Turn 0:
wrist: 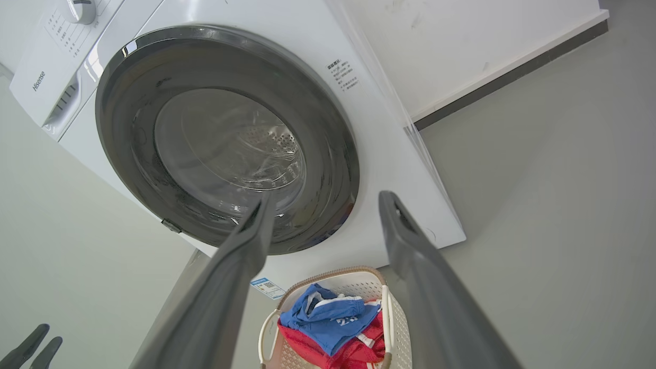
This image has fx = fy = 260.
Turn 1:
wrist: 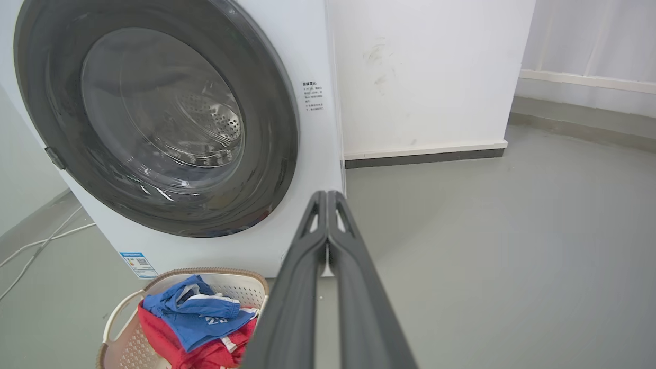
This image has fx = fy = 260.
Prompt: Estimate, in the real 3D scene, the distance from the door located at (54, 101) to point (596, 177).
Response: 153 centimeters

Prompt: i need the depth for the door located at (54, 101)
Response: 42 centimeters

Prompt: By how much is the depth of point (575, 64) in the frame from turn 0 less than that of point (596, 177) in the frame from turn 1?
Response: 13 centimeters

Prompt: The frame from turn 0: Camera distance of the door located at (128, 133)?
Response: 46 centimeters

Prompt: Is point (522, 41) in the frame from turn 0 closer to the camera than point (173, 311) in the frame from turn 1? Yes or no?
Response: no

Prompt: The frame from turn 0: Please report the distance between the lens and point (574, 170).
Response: 59 centimeters

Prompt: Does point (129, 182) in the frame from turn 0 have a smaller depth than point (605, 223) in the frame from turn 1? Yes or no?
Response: yes

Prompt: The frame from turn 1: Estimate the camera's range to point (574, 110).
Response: 128 centimeters

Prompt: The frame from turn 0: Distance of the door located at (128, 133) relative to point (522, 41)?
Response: 113 centimeters

